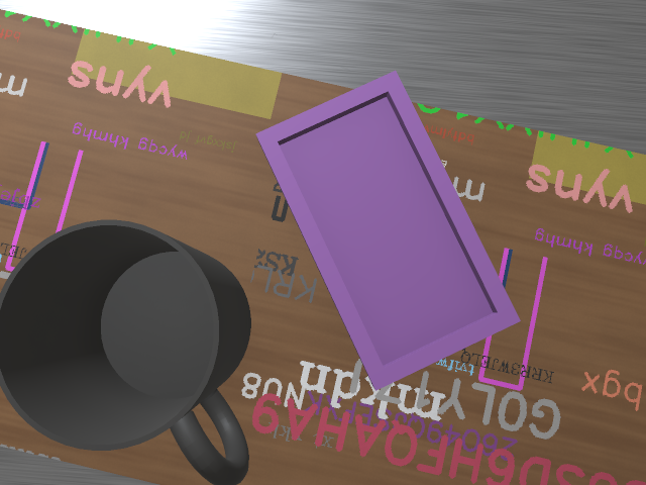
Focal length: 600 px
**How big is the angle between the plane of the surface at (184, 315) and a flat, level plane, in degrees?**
Roughly 0 deg.

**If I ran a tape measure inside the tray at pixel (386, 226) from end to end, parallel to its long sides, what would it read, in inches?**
Roughly 4.7 inches.

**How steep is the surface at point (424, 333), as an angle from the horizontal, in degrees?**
Roughly 0 deg.

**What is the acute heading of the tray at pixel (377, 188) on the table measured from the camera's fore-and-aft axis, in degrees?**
Roughly 27 deg.

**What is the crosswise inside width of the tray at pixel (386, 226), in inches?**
Roughly 2.4 inches.

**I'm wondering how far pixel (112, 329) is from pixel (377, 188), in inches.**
Roughly 5.9 inches.

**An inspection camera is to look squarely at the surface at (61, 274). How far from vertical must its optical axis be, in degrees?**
Roughly 90 deg.

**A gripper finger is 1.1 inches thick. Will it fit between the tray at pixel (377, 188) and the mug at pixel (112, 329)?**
Yes.

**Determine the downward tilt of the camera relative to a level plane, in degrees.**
Roughly 84 deg.

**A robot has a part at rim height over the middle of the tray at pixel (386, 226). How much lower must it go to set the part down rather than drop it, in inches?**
Roughly 0.3 inches.

